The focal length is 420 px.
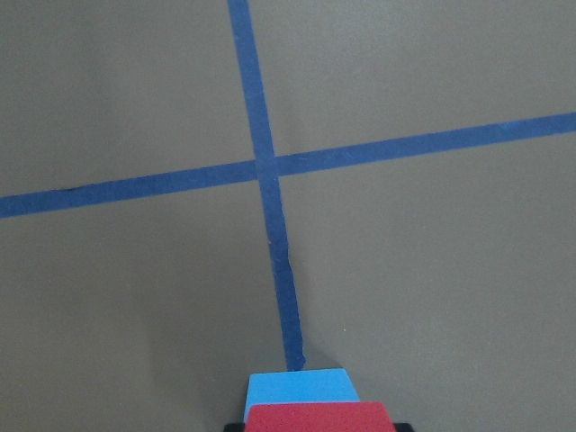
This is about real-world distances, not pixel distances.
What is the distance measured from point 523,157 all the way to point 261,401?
174mm

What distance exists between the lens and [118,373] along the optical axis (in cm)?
20.4

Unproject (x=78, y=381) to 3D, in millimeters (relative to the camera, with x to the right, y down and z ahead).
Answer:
(-102, 80, 203)

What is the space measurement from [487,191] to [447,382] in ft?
0.326

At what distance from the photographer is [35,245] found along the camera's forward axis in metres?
0.201

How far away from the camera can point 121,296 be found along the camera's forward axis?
0.203 meters

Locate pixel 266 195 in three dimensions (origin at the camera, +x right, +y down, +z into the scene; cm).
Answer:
(-1.0, -1.1, 20.6)

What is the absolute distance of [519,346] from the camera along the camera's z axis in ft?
0.704

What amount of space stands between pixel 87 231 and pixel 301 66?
0.432 ft

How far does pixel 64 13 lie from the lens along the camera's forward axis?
0.653ft

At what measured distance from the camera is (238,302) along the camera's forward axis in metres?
0.207

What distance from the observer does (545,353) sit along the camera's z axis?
215 millimetres

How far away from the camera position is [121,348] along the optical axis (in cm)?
20.4

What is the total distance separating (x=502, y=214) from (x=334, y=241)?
0.087m

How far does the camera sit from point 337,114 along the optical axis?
0.207 metres

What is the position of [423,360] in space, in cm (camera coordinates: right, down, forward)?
(6.9, 7.3, 21.2)

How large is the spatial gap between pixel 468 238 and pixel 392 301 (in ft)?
0.164
